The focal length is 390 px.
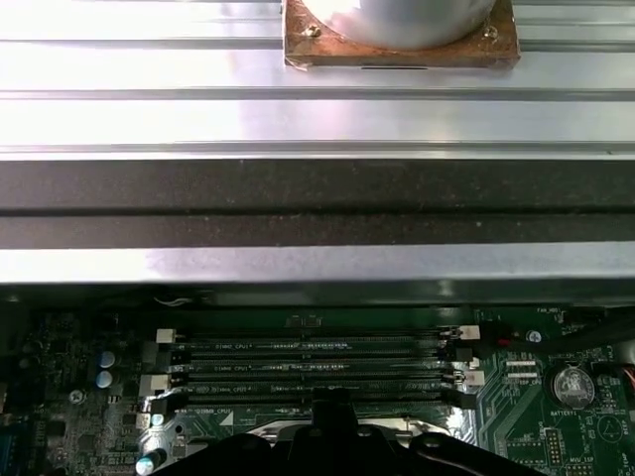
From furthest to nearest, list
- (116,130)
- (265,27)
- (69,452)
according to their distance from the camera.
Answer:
(265,27)
(116,130)
(69,452)

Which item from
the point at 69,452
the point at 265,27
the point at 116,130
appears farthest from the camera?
the point at 265,27

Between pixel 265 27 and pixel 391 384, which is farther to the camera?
pixel 265 27

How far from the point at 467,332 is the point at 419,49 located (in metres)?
0.184

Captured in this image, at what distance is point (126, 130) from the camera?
0.814 feet

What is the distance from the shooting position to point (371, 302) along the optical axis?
0.199m

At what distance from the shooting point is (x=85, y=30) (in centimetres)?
26.6

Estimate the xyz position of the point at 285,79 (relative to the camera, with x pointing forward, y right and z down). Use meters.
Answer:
(0.260, -0.022, -0.108)

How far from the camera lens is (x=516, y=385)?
195 mm

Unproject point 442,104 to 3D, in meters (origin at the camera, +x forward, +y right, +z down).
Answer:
(0.259, 0.082, -0.092)

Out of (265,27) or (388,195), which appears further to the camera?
(265,27)

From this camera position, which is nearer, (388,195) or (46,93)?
(388,195)

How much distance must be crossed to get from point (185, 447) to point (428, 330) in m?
0.130

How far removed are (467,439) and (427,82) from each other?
21.6cm

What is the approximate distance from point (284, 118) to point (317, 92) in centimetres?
2.9

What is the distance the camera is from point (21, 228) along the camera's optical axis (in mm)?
56

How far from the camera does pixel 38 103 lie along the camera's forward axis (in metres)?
0.250

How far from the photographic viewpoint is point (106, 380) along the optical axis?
183 millimetres

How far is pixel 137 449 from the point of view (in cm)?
18.3

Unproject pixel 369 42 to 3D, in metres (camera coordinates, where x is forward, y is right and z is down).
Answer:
(0.253, 0.033, -0.130)

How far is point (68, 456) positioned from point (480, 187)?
0.710 feet

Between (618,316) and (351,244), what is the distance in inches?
8.08

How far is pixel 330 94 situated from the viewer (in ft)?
0.847
